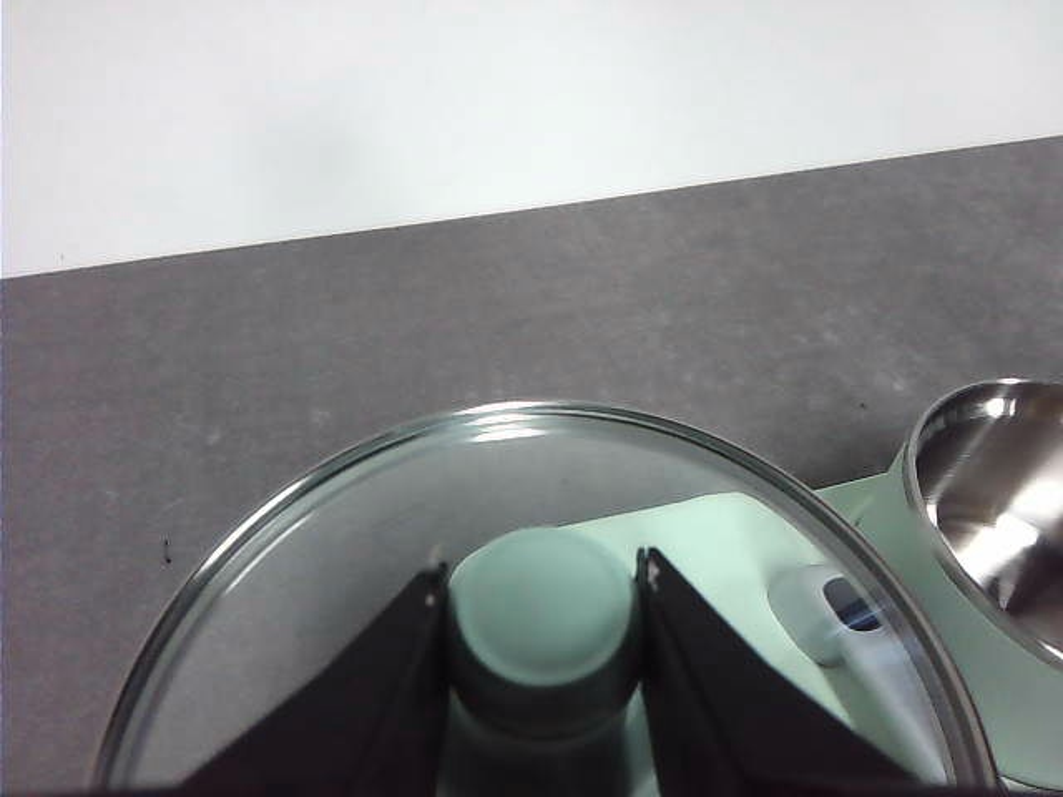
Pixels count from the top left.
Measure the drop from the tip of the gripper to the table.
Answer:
270 mm
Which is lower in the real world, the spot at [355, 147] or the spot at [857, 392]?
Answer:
the spot at [857, 392]
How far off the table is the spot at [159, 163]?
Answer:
77 mm
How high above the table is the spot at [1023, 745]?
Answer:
82 mm
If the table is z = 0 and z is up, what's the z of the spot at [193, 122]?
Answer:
105 mm
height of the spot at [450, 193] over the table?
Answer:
24 mm
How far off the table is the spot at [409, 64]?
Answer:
133 mm
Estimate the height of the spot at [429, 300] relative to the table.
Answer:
0 mm
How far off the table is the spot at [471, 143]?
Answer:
67 mm
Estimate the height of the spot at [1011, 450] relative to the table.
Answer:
115 mm
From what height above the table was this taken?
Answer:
380 mm
